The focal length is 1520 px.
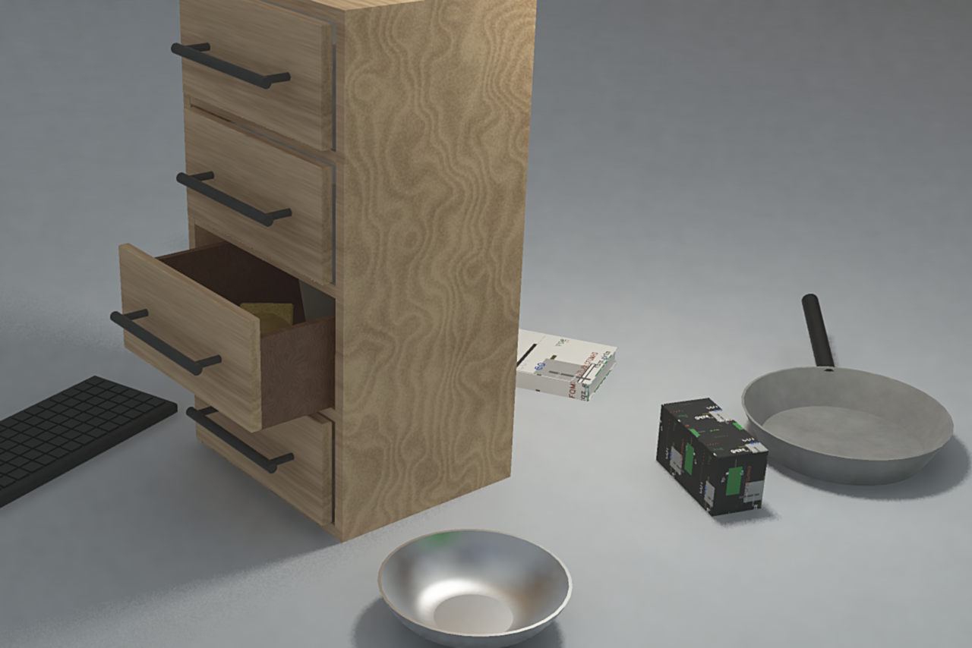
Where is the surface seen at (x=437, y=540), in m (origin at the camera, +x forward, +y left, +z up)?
(1.458, 0.047, -0.209)

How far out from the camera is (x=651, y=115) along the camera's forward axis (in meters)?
3.056

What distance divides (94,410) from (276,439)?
291 millimetres

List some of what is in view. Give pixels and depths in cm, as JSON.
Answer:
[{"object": "box", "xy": [711, 456], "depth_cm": 158.1}]

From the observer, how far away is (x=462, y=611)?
1410 millimetres

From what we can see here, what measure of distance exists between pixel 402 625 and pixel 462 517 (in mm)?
204

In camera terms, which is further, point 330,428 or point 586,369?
point 586,369

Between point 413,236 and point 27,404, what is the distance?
1.948ft

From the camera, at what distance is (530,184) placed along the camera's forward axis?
2.611 metres

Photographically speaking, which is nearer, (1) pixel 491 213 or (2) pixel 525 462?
(1) pixel 491 213

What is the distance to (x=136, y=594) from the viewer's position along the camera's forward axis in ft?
4.662

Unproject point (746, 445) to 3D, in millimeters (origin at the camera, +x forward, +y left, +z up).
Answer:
(1597, -274, -128)

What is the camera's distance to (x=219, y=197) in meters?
1.453

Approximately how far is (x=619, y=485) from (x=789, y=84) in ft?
6.250

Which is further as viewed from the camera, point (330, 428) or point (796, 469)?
point (796, 469)

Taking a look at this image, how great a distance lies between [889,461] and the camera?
1639 mm

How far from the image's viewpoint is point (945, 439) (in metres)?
1.686

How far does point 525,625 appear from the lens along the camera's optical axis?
4.562ft
